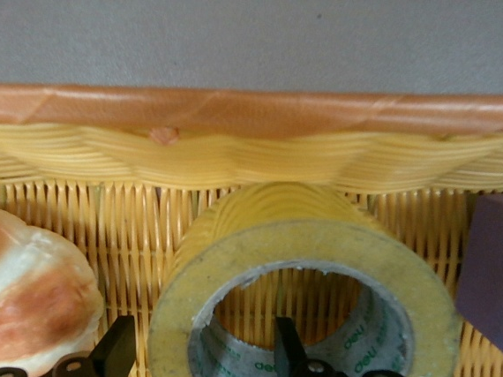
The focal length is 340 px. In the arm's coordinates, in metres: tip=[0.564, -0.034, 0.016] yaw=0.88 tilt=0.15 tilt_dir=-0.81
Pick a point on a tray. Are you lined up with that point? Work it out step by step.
Tray: pixel (205, 110)
Where the gripper would land: (203, 345)
Gap right in the image ≈ 0.008 m
Gap up in the image ≈ 0.105 m
Image right, in the arm's axes = (cos(yaw), sin(yaw)) = (cos(0.88), sin(0.88)) = (0.637, 0.771)
Image up, in the arm's axes = (-sin(yaw), cos(yaw)) = (-0.771, 0.637)
Move = gap right × image right + gap up × image up = 0.008 × (0.637, 0.771) + 0.105 × (-0.771, 0.637) = (-0.076, 0.073) m
New position = tip + move = (0.564, -0.034) + (-0.076, 0.073) = (0.488, 0.039) m
Length of the move = √((-0.076)² + 0.073²) = 0.105 m
Lined up (within 0.02 m)? 0.105 ≥ 0.02, so no
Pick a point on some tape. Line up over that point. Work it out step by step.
Tape: pixel (301, 299)
Where the gripper would land: (203, 345)
Gap right in the image ≈ 0.050 m
Gap up in the image ≈ 0.014 m
Image right, in the arm's axes = (cos(yaw), sin(yaw)) = (cos(0.88), sin(0.88)) = (0.637, 0.771)
Image up, in the arm's axes = (-sin(yaw), cos(yaw)) = (-0.771, 0.637)
Move = gap right × image right + gap up × image up = 0.050 × (0.637, 0.771) + 0.014 × (-0.771, 0.637) = (0.021, 0.047) m
New position = tip + move = (0.564, -0.034) + (0.021, 0.047) = (0.585, 0.013) m
Length of the move = √(0.021² + 0.047²) = 0.051 m
Lined up before moving (within 0.02 m)? 0.051 ≥ 0.02, so no
